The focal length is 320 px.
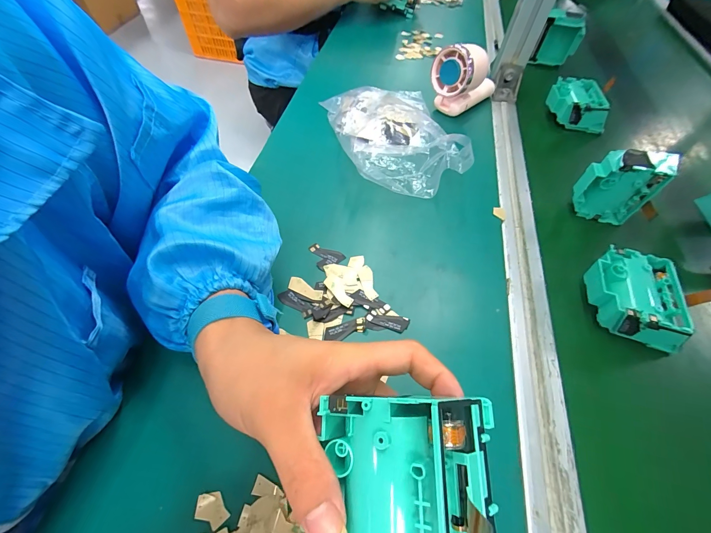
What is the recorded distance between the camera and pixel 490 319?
28.1 centimetres

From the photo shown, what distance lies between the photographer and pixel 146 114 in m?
0.201

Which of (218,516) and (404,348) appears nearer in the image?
(404,348)

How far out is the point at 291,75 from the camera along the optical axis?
28.06 inches

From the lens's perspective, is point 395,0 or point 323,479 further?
point 395,0

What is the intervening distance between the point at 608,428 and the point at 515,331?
532 millimetres

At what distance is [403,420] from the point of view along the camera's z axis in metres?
0.134

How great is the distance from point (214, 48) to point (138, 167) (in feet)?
7.034

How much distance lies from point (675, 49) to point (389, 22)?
73.3 centimetres

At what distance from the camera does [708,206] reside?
1.157 feet

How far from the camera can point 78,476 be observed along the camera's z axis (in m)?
0.209

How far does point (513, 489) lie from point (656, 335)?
0.178 m

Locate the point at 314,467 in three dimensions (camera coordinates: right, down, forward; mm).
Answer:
(-17, 83, 131)

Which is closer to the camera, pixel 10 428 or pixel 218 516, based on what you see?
pixel 10 428

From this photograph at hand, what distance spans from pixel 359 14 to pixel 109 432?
2.563 ft

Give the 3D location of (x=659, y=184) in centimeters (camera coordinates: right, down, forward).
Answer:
(31.3, -8.5, 32.5)

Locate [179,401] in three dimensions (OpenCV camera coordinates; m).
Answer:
(-0.132, 0.101, 0.236)

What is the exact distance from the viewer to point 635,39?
0.845m

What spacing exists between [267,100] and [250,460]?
0.777m

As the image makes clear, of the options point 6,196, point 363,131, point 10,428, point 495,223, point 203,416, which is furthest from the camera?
point 363,131

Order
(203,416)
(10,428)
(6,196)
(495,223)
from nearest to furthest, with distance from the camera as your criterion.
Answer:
1. (6,196)
2. (10,428)
3. (203,416)
4. (495,223)

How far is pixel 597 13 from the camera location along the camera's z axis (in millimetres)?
875

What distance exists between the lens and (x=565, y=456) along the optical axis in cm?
22.5
